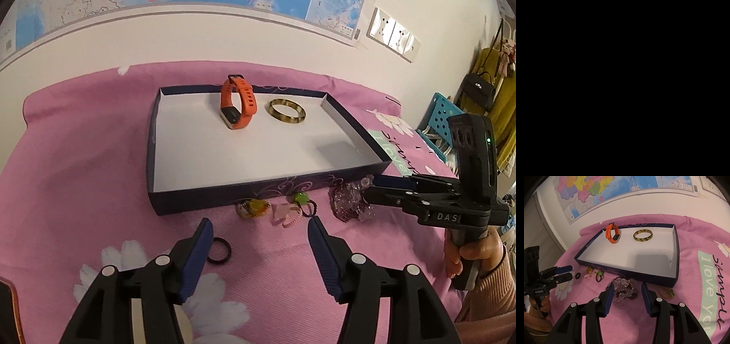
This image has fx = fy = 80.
Camera distance of the point at <662, 269> in meters? Use a full sentence. The camera is separated from the point at <662, 269> by 0.145 meters.
Camera distance of the point at <640, 308> in meters? Use a full sentence. The camera is separated from the point at <640, 308> by 0.113 meters.
Camera distance of the green stone located at <667, 293> in meters? Use a full sentence. The camera is separated from the green stone located at <667, 293> by 0.114 meters.
Camera distance of the point at <634, 291> in meters? Use a full sentence. The camera is separated from the point at <634, 291> by 0.130 meters.
Camera distance of the point at <640, 241> in meters? Use a full sentence. The camera is separated from the point at <640, 241> by 0.221 meters.
Camera distance of the point at <624, 261> in meters? Use a full sentence. The camera is separated from the point at <624, 261> by 0.190 meters.
From this vantage point, how far off is the point at <578, 263> in meters? Use a full sentence. The estimated depth of the point at <578, 263> from the camera is 0.250 meters.
